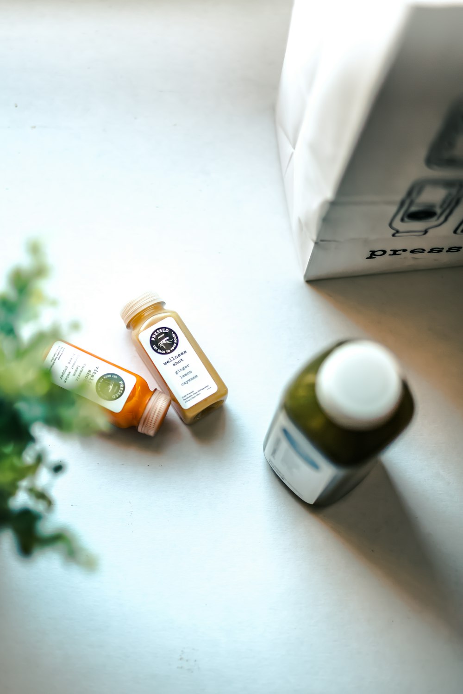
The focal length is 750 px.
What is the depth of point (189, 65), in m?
0.643
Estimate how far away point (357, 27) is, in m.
0.432
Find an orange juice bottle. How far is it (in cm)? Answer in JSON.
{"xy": [108, 387], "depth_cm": 52.0}
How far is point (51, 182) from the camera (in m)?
0.611
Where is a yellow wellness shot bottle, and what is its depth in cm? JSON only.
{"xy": [173, 356], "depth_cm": 53.1}
